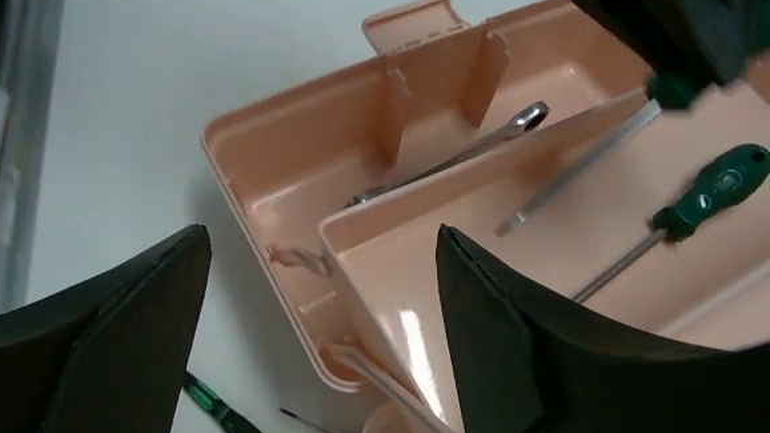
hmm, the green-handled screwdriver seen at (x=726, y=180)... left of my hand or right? Right
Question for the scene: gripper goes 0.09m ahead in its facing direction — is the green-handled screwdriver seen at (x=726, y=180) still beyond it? Yes
